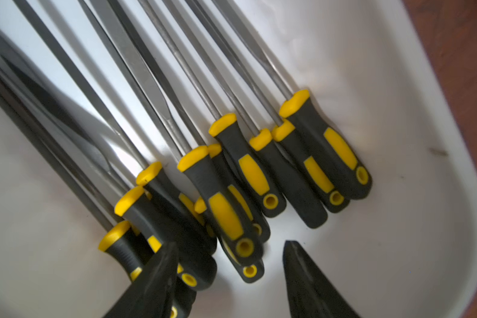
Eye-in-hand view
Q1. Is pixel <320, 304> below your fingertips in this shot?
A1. yes

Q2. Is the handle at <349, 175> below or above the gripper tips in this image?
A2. above

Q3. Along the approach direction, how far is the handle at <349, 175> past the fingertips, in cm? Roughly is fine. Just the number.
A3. 3

